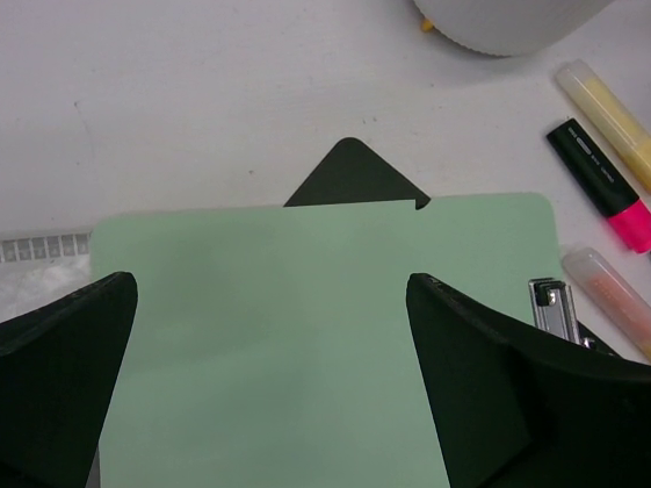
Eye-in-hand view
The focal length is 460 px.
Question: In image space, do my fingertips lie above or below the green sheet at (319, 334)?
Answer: In the photo, the fingertips are above the green sheet at (319, 334).

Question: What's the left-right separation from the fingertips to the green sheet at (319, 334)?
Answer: 2.6 cm right, more or less.

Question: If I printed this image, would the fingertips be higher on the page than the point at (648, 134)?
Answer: No.

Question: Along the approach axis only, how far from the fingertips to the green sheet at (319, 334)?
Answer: 4.6 cm along the approach axis.

